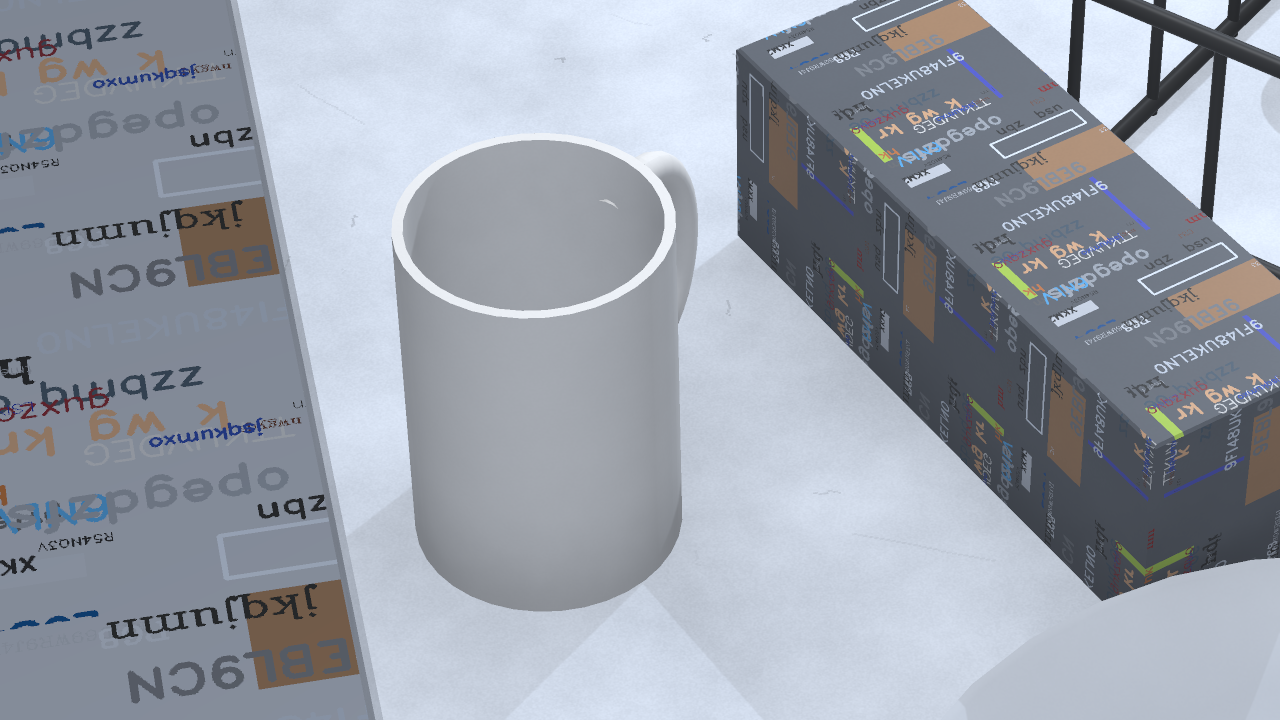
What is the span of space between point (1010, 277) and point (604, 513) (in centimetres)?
13.0

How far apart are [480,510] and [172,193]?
1348 millimetres

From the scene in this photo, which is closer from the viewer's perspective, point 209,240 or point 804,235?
point 804,235

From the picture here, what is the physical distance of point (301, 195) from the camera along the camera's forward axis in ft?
4.290

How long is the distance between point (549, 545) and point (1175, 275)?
188 millimetres

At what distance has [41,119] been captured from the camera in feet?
8.286

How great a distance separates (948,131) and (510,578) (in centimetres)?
18.2

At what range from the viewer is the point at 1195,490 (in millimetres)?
1131

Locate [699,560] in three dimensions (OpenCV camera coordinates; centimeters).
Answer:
(1.7, 5.7, 118.6)

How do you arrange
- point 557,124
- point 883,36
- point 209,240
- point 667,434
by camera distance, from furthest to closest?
point 209,240 → point 557,124 → point 883,36 → point 667,434

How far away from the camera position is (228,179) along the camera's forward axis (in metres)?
2.480

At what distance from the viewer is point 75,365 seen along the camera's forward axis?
2.363m

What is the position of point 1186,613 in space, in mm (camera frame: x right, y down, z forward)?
(148, 69, 1137)

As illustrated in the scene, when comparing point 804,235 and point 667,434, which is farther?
point 804,235

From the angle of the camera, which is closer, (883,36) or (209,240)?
(883,36)

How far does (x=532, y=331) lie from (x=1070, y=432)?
0.155 meters

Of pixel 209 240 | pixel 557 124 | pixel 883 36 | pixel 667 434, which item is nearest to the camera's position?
pixel 667 434

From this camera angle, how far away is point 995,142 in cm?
120.3

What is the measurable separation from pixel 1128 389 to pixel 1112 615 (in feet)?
0.202

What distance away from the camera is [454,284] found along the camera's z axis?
117.5 cm

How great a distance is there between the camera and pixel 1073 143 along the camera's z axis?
1.202m

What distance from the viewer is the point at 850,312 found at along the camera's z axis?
4.065 feet

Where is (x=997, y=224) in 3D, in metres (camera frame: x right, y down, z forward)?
(0.100, -0.038, 1.177)
